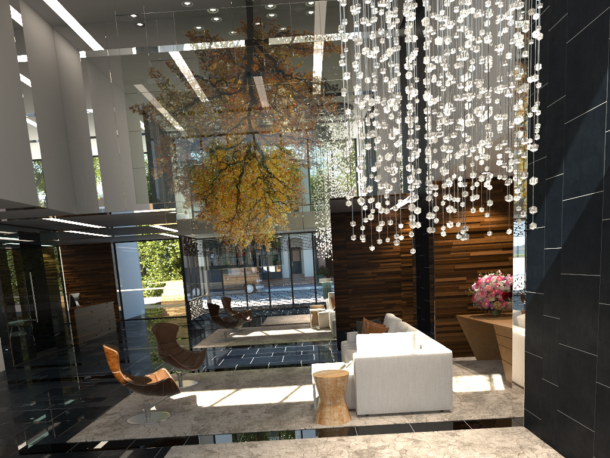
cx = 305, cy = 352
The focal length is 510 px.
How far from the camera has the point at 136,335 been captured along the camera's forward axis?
14.1 metres

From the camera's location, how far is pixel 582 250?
3.72 metres

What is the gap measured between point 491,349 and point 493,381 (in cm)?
145

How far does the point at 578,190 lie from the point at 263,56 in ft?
20.1

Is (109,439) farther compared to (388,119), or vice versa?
(388,119)

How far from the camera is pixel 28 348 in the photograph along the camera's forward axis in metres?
10.7

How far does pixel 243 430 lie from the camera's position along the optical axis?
5.36 metres

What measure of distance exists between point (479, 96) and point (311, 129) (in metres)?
5.51

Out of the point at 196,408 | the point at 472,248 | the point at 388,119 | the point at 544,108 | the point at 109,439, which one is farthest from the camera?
the point at 388,119

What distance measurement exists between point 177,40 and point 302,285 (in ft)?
14.4

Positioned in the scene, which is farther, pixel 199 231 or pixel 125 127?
pixel 125 127

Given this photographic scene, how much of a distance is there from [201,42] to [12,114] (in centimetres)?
302

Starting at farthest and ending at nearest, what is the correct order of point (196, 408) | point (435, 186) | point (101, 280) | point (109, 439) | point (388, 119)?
point (101, 280)
point (388, 119)
point (196, 408)
point (109, 439)
point (435, 186)

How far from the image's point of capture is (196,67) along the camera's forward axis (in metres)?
8.08

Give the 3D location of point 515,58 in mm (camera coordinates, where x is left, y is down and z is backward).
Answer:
(-1911, -2663, -4662)

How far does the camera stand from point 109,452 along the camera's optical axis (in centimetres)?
495

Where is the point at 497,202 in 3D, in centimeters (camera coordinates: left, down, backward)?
(-299, -232, -797)

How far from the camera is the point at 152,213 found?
32.5 ft

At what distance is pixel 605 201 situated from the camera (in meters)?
3.40

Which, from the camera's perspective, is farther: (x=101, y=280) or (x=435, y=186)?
(x=101, y=280)

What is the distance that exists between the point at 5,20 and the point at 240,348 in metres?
6.11

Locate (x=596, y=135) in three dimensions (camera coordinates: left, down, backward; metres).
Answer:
(-1.96, -1.46, -3.46)

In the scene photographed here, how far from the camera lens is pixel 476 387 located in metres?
6.48
